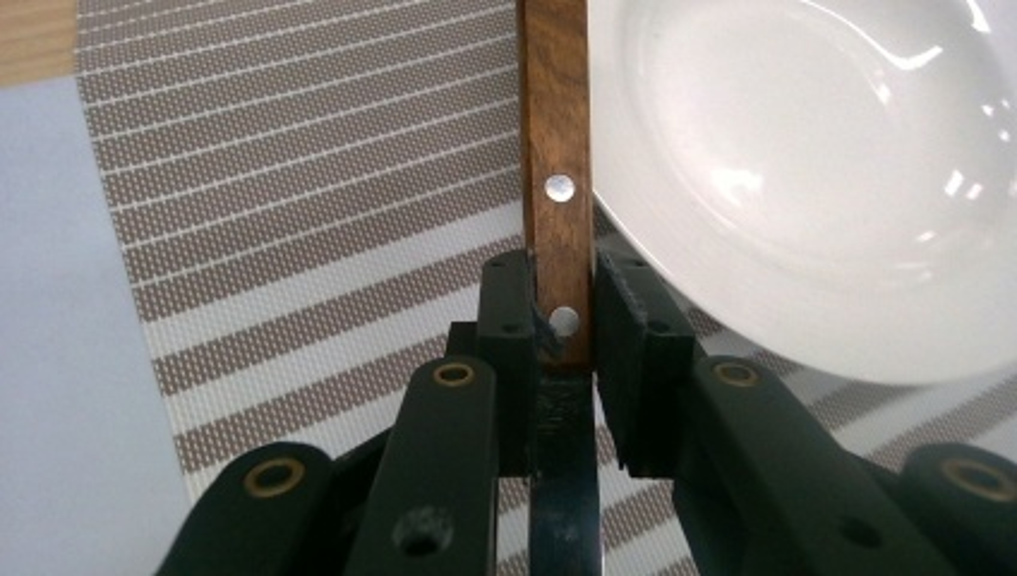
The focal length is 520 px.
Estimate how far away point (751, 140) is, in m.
0.20
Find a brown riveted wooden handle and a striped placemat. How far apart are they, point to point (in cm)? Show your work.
Brown riveted wooden handle: at (555, 111), depth ≈ 10.0 cm
Striped placemat: at (301, 121), depth ≈ 17.9 cm
Offset across the image ≈ 8.4 cm
Depth offset = 17.9 - 10.0 = 7.9 cm
Straight-line distance = sqrt(offset across the image^2 + depth offset^2) = sqrt(8.4^2 + 7.9^2) = 11.5 cm
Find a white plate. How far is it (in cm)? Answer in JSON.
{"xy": [807, 118], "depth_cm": 20.3}
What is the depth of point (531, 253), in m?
0.10
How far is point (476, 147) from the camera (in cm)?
18.6
